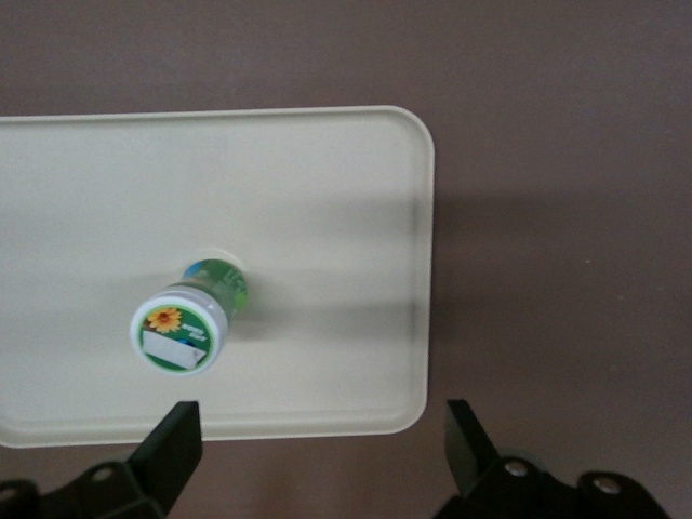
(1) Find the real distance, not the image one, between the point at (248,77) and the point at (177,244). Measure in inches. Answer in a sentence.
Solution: Going straight from the point at (248,77) to the point at (177,244) covers 5.3 inches.
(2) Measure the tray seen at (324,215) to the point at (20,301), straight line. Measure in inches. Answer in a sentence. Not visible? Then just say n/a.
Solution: The tray seen at (324,215) and the point at (20,301) are 10.0 inches apart.
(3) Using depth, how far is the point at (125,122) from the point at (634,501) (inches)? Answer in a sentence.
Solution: The point at (125,122) and the point at (634,501) are 13.2 inches apart.
